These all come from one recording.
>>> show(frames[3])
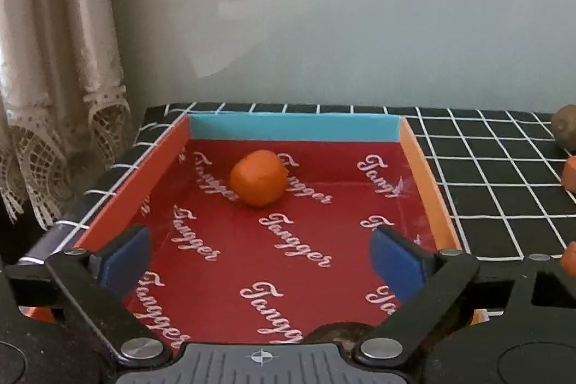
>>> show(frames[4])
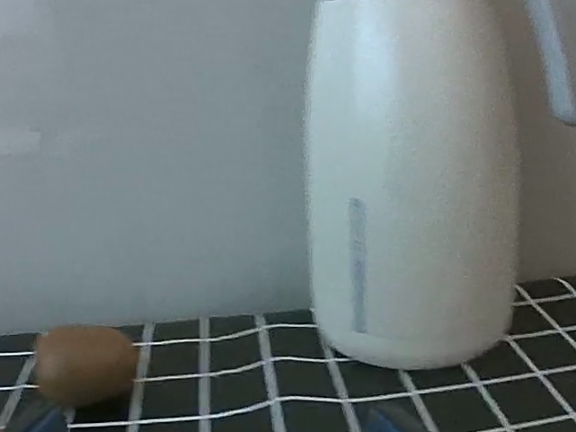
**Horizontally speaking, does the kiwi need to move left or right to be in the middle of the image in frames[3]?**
left

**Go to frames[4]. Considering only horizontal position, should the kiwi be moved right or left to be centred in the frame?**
right

